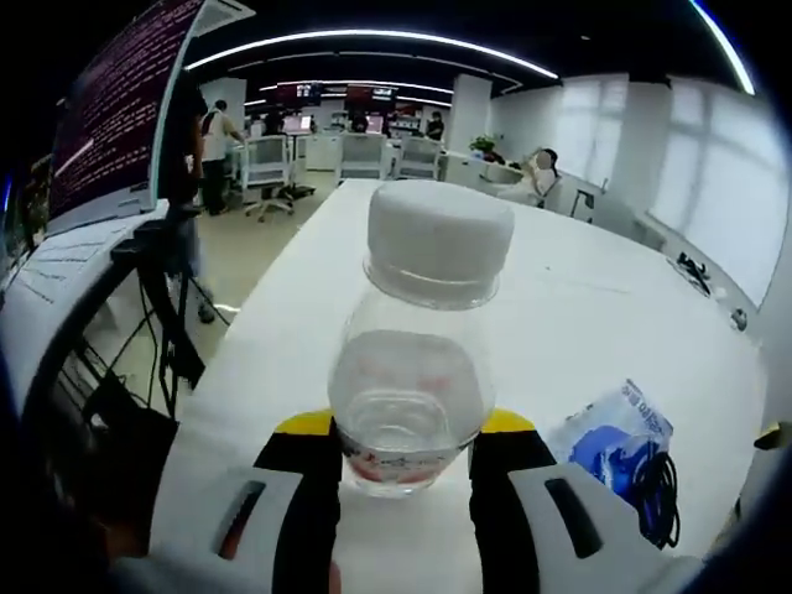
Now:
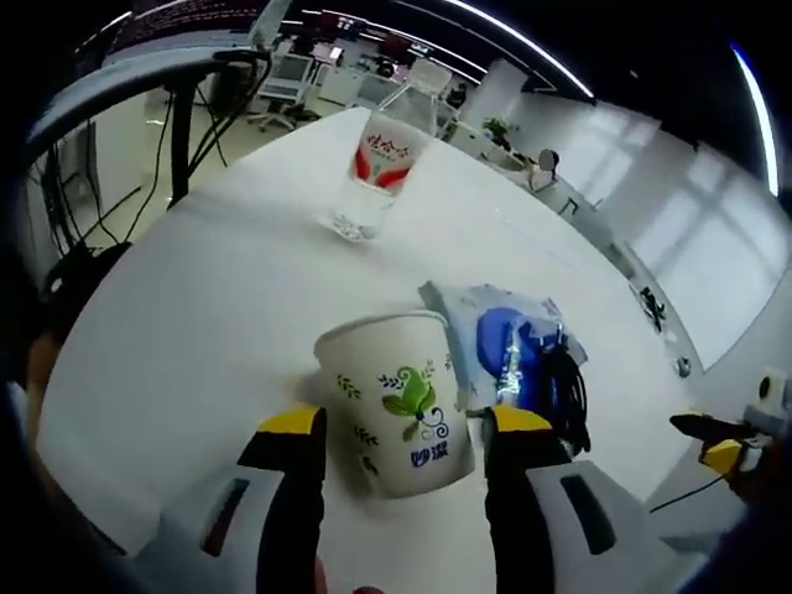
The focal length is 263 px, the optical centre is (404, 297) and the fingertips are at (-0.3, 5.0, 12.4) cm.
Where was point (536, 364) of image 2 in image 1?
[630, 490]
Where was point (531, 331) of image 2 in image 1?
[622, 453]
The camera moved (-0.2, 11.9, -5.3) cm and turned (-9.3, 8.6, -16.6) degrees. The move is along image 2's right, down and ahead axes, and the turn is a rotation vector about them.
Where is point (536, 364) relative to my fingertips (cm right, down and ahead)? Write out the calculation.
Same point in image 1: (630, 490)
Lens distortion: too large to triangulate
Depth: about 20.6 cm
Right of the camera: about 11.6 cm
Down from the camera: about 5.9 cm
From the fingertips = (right, down, depth) - fingertips = (11.6, 5.9, 20.6) - (-0.3, 5.0, 12.4) = (11.9, 0.9, 8.2) cm
Would the fingertips close on that exact spot? no
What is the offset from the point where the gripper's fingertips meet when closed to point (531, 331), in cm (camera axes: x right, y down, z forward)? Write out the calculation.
Same point in image 1: (622, 453)
Lens distortion: too large to triangulate
Depth: about 23.1 cm
Right of the camera: about 12.2 cm
Down from the camera: about 3.3 cm
From the fingertips = (right, down, depth) - fingertips = (12.2, 3.3, 23.1) - (-0.3, 5.0, 12.4) = (12.5, -1.7, 10.7) cm
Would the fingertips close on that exact spot? no
